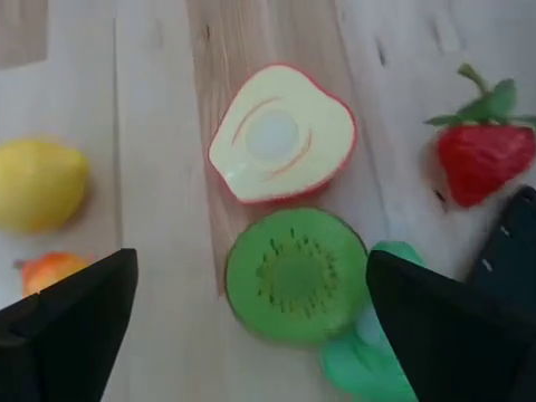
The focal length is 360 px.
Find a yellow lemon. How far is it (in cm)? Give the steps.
Pixel: (29, 188)
Edges: (18, 231), (40, 141)
Size in the image = sqrt((40 - 18)**2 + (231 - 141)**2) = 93 px
Real size ~ 4.1 cm
Distance = focal length * real size / size in the image = 360 * 4.1 / 93 = 15.9 cm
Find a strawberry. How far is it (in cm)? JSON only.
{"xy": [488, 144], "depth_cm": 13.1}
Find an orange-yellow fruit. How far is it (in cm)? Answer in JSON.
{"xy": [56, 266], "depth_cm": 15.2}
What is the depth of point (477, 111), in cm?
13.6
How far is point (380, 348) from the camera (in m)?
0.12
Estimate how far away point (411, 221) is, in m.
0.15
